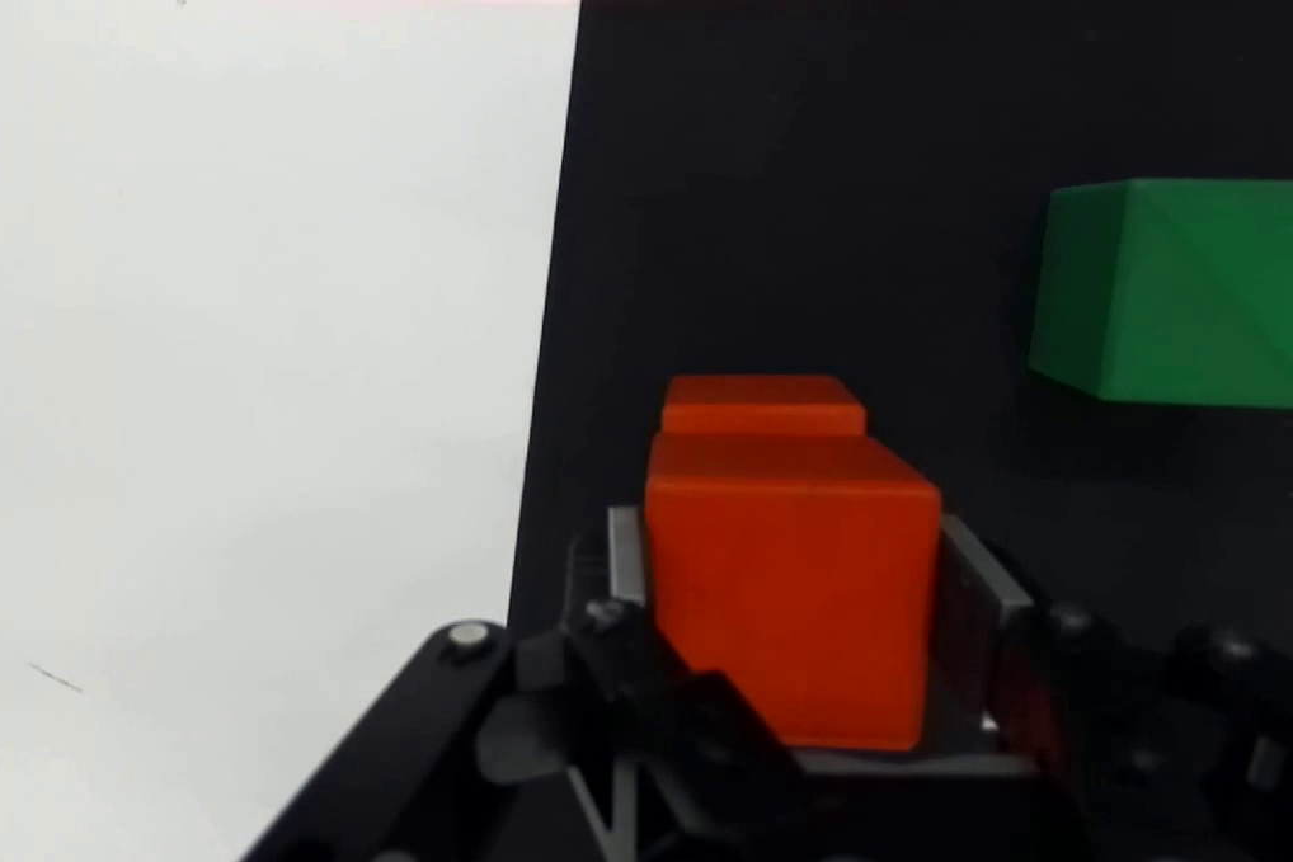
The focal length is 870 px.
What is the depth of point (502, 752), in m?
0.11
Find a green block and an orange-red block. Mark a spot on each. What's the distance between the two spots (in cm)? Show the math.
Green block: pixel (1197, 268), depth ≈ 19.4 cm
Orange-red block: pixel (790, 512), depth ≈ 15.5 cm
Gap across the image ≈ 11.1 cm
Depth gap = 19.4 - 15.5 = 3.9 cm
Distance = √(gap across the image² + depth gap²) = √(11.1² + 3.9²) = 11.8 cm
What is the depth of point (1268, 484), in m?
0.25
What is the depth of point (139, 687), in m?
0.31
